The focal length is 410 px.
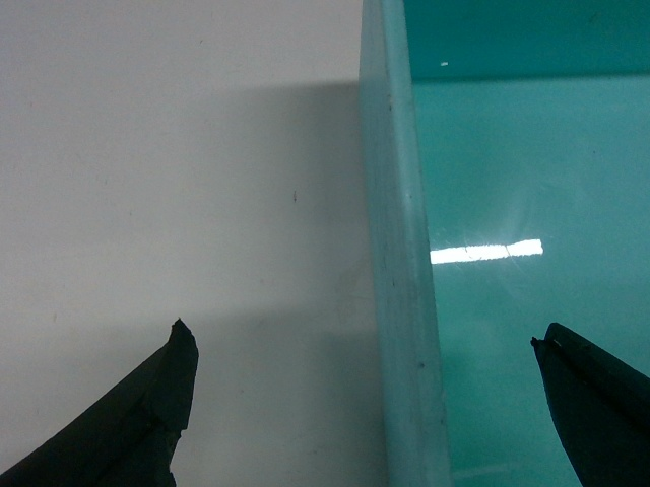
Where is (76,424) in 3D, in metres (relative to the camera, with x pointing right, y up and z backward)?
(-0.042, -0.028, -0.067)

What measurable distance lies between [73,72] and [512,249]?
199 millimetres

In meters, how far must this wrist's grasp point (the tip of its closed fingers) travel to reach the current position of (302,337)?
0.064

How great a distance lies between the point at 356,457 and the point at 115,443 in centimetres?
10.7

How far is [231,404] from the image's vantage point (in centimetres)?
15.2

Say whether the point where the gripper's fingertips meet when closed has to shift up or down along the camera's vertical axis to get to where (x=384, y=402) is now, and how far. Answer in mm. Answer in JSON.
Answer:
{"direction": "down", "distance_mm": 28}

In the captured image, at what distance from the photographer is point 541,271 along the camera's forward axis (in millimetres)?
172

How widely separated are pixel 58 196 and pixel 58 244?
0.020 m

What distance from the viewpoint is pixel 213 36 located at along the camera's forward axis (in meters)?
0.181

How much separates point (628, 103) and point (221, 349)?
0.211 m

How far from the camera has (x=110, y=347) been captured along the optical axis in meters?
0.151

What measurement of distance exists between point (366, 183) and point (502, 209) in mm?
63

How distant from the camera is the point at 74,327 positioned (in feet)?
0.498

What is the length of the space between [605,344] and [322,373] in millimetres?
108

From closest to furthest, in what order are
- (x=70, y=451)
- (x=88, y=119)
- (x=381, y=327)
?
(x=70, y=451) < (x=381, y=327) < (x=88, y=119)

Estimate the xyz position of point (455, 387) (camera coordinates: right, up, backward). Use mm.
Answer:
(46, -51, -155)

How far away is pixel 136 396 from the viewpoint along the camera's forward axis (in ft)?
0.242

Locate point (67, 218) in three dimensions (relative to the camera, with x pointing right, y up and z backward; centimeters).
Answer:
(-10.5, 1.4, -16.0)

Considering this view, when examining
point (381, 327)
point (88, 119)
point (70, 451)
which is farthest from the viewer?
point (88, 119)

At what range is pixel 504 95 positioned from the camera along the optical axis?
18.1 cm

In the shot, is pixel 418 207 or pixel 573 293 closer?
pixel 418 207

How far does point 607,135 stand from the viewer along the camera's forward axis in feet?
0.614

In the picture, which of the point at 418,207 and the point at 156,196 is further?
the point at 156,196

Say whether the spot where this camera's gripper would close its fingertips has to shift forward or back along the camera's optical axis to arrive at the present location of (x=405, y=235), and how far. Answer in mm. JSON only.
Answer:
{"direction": "back", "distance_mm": 23}

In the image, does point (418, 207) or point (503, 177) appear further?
point (503, 177)

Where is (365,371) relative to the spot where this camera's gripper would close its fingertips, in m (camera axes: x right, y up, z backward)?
(0.003, -0.023, -0.057)

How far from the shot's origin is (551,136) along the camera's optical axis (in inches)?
7.25
